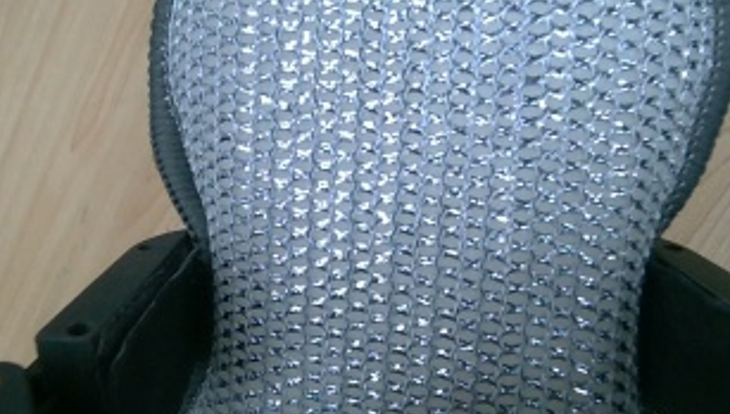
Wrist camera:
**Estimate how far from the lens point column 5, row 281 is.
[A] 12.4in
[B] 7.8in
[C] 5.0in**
[A]

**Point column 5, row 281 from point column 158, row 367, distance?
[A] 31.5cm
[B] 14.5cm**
[A]

